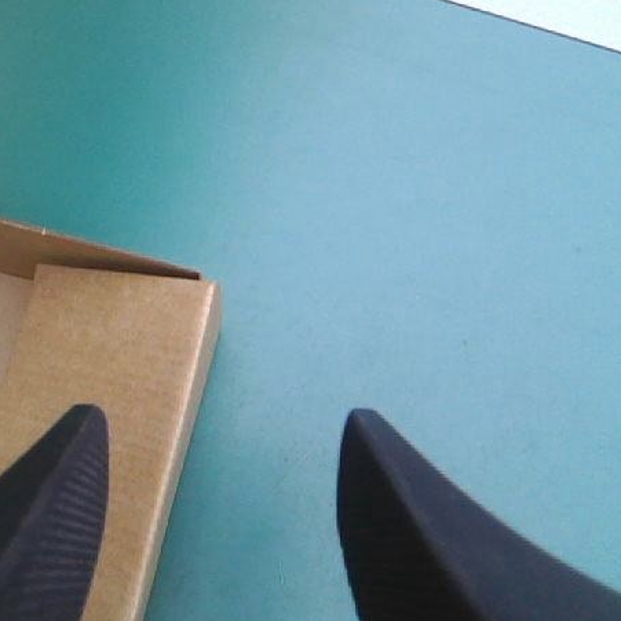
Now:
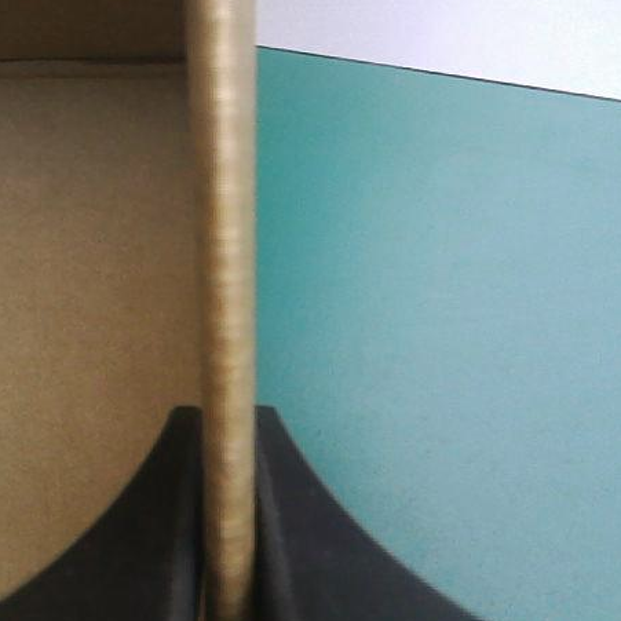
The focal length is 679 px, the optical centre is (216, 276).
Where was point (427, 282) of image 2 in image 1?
[258, 155]
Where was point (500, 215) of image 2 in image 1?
[330, 93]
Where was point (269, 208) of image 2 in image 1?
[108, 68]
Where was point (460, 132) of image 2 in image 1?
[302, 6]
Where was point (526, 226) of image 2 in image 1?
[352, 106]
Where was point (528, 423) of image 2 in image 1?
[333, 287]
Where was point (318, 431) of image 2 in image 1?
hidden
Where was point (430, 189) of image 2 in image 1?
[269, 62]
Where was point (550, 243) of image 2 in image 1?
[371, 123]
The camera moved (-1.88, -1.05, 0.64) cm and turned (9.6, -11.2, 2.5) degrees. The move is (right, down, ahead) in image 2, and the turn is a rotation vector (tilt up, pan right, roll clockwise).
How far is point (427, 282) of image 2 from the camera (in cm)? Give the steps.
In image 1: (258, 155)
Lens distortion: small
Corrected for the turn = (258, 155) rotated by (-9.6, 11.2, -2.5) degrees = (390, 264)
Shift in x = 390 − 427 = -37 px
Pixels from centre = 390 − 216 = 174 px
Depth = (focal length × move right − pixels from centre × move ahead) / shift = (679 × (-1.88) − 174 × 0.64) / (-37) = (-1276.52 − 111.36) / (-37) = -1387.88 / (-37) = 37.5 cm
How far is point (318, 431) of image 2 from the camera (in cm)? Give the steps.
In image 1: hidden, so can't triangulate
Estimated depth ≈ 36.2 cm
